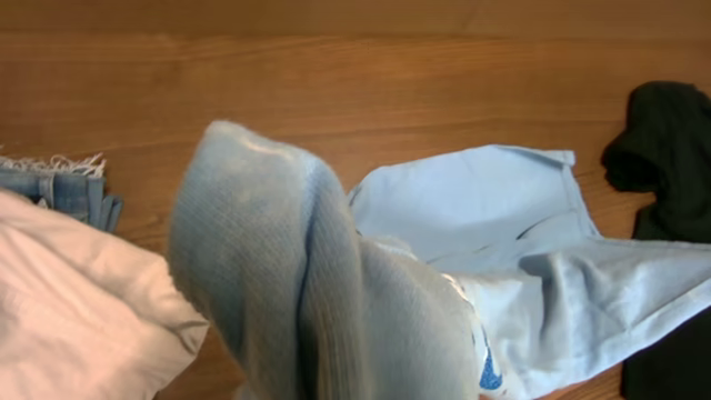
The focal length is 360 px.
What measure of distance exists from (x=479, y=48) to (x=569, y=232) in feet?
1.073

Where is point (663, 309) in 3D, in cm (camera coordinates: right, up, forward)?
(32.0, -11.3, 37.2)

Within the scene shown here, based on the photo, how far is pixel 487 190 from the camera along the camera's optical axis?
51.3cm

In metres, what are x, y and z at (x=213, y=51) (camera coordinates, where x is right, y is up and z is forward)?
(-0.195, 0.204, 0.490)

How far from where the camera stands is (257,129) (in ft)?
1.540

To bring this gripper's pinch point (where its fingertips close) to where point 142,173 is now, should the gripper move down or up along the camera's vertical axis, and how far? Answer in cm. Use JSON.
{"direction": "up", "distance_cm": 6.5}

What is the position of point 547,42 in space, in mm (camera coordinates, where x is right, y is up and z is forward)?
(340, 282, 639)

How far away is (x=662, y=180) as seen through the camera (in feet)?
1.901

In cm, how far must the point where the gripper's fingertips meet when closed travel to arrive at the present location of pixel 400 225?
37.8

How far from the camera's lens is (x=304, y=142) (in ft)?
1.567

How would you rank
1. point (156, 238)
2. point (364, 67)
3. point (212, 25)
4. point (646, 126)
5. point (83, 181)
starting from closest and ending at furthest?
point (83, 181) < point (156, 238) < point (212, 25) < point (364, 67) < point (646, 126)

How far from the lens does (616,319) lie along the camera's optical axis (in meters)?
0.370

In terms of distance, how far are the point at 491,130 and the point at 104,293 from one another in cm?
52.0

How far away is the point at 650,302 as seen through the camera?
1.219 feet

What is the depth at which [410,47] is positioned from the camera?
567mm

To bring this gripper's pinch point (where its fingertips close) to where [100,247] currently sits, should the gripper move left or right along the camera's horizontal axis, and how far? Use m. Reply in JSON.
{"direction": "left", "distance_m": 0.213}

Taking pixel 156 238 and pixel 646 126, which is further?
pixel 646 126

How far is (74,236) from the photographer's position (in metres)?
0.289

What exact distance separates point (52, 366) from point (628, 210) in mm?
727

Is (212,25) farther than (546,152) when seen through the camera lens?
No

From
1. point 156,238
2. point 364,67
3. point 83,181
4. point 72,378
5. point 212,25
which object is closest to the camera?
point 72,378

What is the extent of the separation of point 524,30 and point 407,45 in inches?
8.46

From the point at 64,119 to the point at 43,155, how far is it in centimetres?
4.8

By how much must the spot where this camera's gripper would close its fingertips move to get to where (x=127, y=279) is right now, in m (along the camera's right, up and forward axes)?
(-0.200, -0.035, 0.218)

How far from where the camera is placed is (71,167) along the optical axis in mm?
386

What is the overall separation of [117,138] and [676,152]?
34.09 inches

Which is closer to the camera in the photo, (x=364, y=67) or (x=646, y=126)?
(x=364, y=67)
